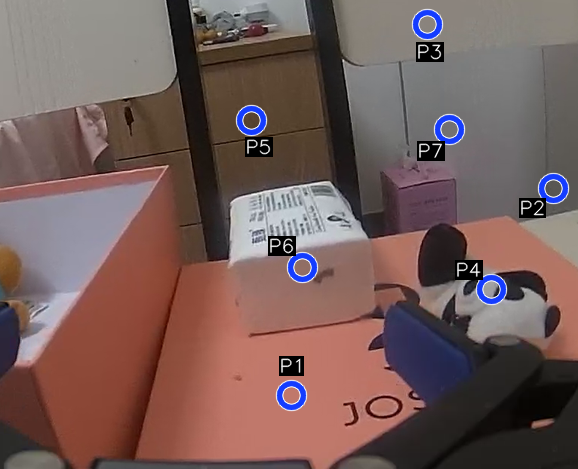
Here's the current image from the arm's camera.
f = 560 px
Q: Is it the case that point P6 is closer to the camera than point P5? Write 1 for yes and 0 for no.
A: 1
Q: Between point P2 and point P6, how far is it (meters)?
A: About 0.595 m.
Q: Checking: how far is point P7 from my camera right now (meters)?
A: About 1.181 m.
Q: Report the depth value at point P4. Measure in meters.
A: About 0.256 m.
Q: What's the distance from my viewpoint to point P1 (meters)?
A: About 0.298 m.
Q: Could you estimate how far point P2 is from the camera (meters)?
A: About 0.784 m.
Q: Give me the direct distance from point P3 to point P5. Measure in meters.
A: About 0.522 m.
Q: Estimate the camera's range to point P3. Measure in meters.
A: About 0.513 m.
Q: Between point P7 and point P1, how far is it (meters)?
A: About 0.999 m.
